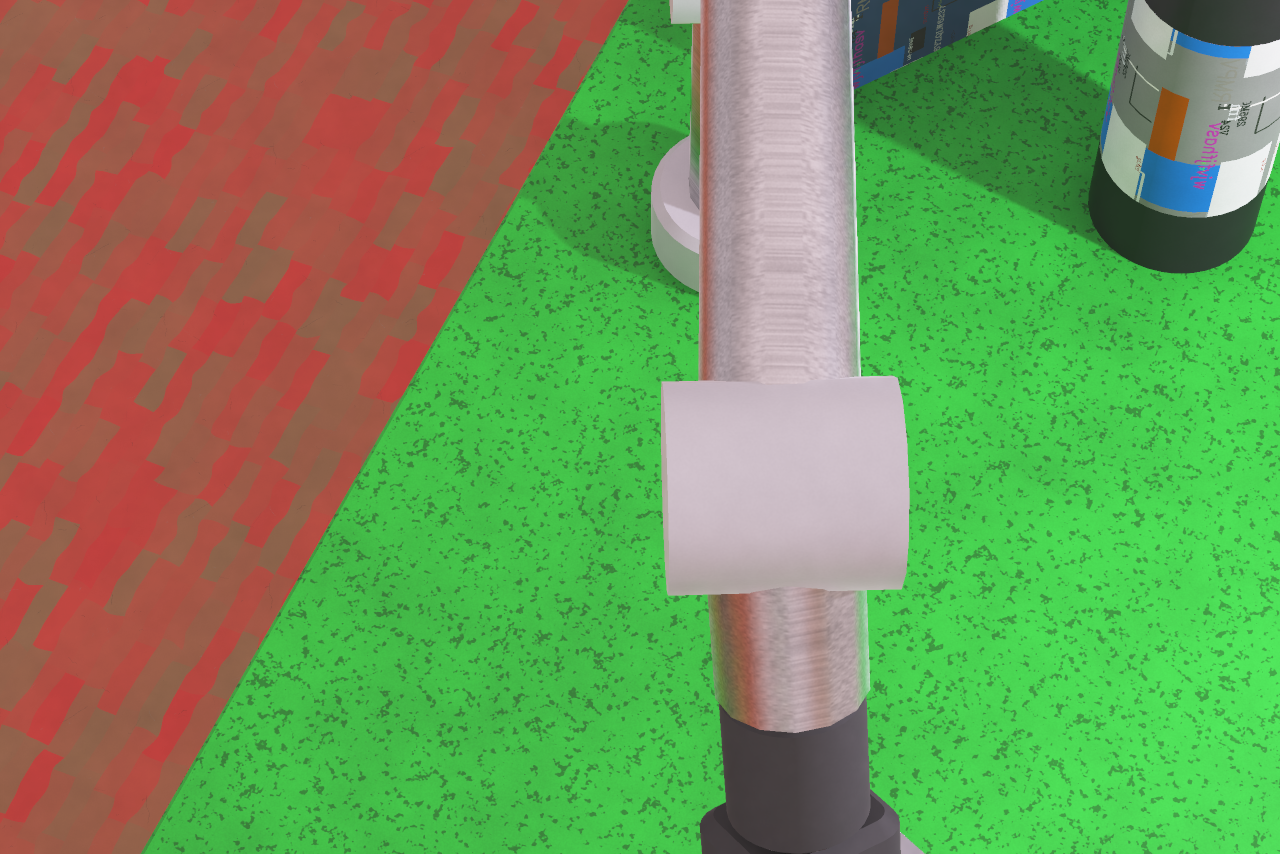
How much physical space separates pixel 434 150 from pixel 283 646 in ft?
4.36

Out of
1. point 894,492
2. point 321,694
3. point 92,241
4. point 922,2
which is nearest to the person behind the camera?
point 894,492

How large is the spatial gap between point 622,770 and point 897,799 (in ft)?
0.36

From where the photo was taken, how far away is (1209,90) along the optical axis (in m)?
1.17

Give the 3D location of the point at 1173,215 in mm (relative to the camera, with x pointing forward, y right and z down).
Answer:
(1236, 232, -92)

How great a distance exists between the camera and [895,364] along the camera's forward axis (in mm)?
1240

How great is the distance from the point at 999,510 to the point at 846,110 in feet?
1.27

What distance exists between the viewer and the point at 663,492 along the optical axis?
31.79 inches

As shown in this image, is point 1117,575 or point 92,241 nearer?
point 1117,575

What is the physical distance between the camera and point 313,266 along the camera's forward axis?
237.7cm

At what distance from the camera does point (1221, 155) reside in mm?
1201

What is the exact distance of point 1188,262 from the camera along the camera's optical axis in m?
1.26

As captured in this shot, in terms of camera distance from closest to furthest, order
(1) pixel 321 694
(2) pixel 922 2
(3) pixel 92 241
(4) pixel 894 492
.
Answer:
1. (4) pixel 894 492
2. (1) pixel 321 694
3. (2) pixel 922 2
4. (3) pixel 92 241

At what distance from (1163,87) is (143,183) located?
1.41 metres

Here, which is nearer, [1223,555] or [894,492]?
[894,492]

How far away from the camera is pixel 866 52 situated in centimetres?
131.1

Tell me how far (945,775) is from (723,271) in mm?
378

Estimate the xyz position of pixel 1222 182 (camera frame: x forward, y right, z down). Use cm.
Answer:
(121.7, 24.9, -10.5)

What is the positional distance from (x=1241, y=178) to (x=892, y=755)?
0.30 m

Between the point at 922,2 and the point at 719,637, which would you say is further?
the point at 922,2

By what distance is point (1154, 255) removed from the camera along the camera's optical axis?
1261mm

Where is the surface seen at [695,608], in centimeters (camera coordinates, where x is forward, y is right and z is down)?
(117.0, 2.3, 7.5)

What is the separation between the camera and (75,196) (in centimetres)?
241.9
